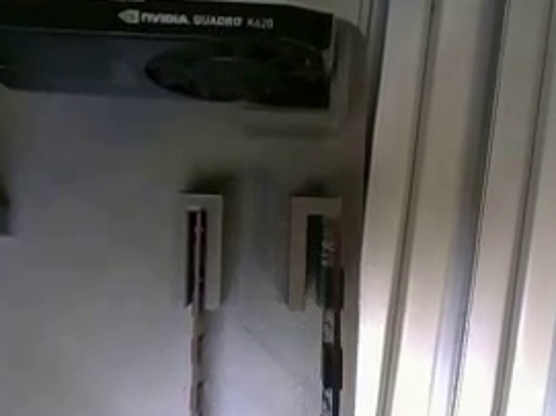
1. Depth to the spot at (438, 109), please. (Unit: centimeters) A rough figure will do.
Depth: 27 cm.
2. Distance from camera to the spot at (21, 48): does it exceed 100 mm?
yep
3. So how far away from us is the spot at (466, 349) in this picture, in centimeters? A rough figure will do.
Approximately 27 cm.
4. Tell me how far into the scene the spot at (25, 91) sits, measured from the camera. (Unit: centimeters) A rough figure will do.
I'd estimate 24 cm.
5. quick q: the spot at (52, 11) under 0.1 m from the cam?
nope
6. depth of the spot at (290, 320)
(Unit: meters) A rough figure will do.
0.27 m from the camera.
